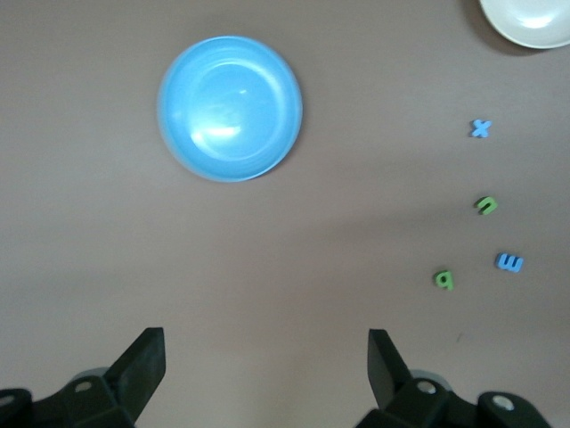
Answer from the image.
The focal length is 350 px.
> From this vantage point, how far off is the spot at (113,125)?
51.7 cm
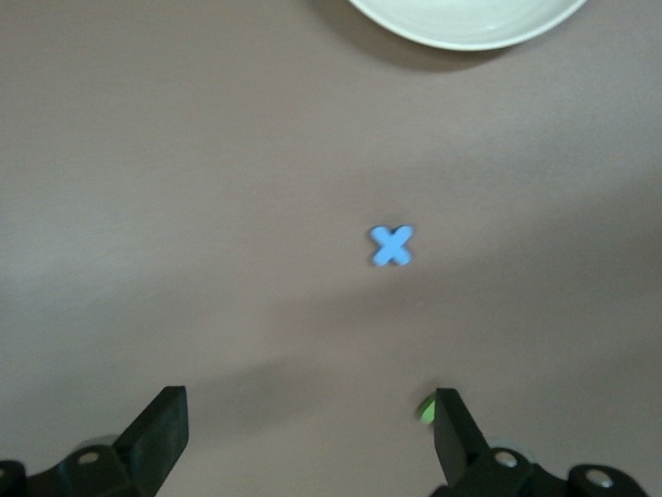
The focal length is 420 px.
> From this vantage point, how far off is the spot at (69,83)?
24.5 cm
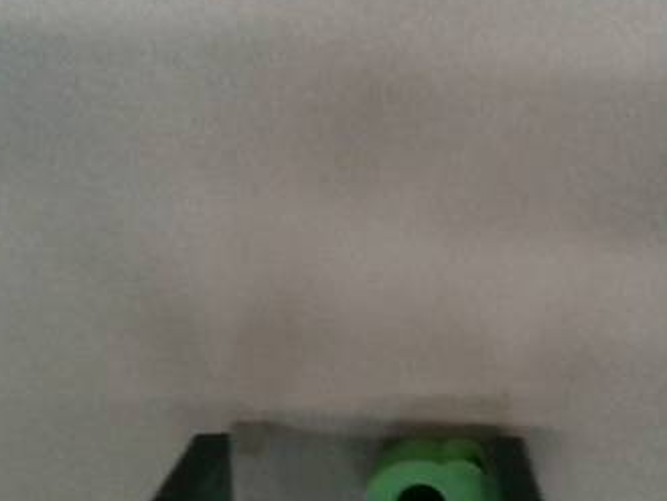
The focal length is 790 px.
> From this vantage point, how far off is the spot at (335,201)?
14.3 cm
